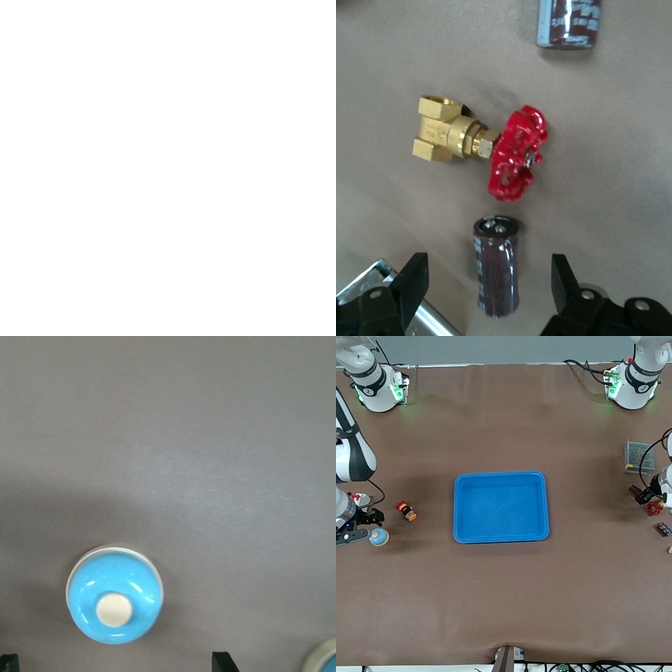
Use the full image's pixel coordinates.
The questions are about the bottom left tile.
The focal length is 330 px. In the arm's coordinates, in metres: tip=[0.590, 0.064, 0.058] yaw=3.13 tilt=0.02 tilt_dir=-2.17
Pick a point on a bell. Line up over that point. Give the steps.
Bell: pixel (115, 594)
Going straight down, the gripper lands at: (117, 636)
Error right in the image: about 0.000 m
Error up in the image: about 0.026 m
Image right, in the arm's axes = (cos(yaw), sin(yaw)) = (cos(3.13), sin(3.13)) = (-1.000, 0.012)
Image up, in the arm's axes = (-sin(yaw), cos(yaw)) = (-0.012, -1.000)
Move = error right * image right + error up * image up = 0.000 * (-1.000, 0.012) + 0.026 * (-0.012, -1.000) = (0.000, -0.026) m
Goal = tip + move = (0.590, 0.064) + (0.000, -0.026) = (0.590, 0.038) m
Length of the move = sqrt(0.000^2 + (-0.026)^2) = 0.026 m
Lined up already (within 0.02 m)? 0.026 >= 0.02, so no
